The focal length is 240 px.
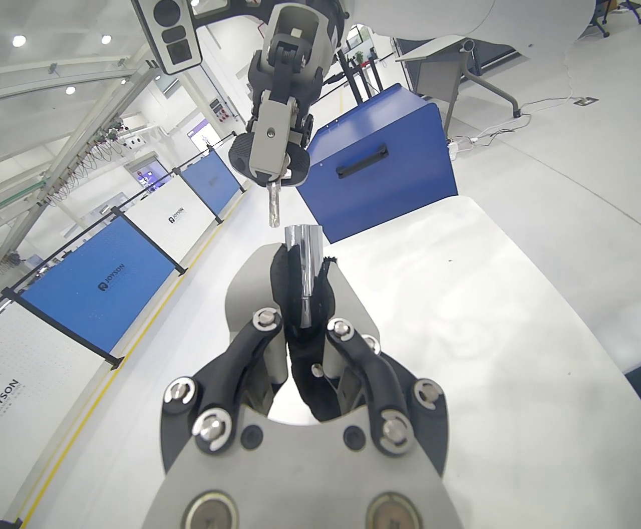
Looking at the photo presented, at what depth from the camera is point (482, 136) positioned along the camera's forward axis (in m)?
1.944

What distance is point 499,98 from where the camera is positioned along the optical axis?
227.7 centimetres

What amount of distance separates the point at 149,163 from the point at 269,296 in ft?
22.089

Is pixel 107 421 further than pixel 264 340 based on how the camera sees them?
Yes

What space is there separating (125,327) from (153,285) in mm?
613

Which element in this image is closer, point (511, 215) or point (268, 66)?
point (268, 66)

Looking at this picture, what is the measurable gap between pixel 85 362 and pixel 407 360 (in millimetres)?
3046

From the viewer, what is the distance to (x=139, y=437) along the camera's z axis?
1.430 meters

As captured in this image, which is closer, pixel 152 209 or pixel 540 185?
pixel 540 185

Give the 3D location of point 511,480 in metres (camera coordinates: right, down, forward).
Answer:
(0.204, 0.211, 0.213)

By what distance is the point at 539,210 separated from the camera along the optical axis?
1.154 m

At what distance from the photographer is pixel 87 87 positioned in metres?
3.798

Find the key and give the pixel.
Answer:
[274,210]

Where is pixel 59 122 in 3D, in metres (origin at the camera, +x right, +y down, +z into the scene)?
(-4.515, -2.668, 3.935)

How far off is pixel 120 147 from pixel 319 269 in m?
6.658

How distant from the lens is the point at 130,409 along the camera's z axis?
1703 millimetres

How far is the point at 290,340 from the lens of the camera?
111 mm

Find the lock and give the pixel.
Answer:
(303, 247)

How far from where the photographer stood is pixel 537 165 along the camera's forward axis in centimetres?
137.1
